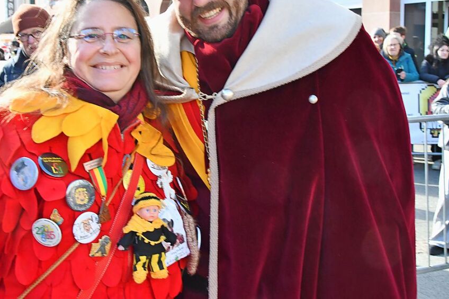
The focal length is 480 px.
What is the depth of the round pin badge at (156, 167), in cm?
170.7
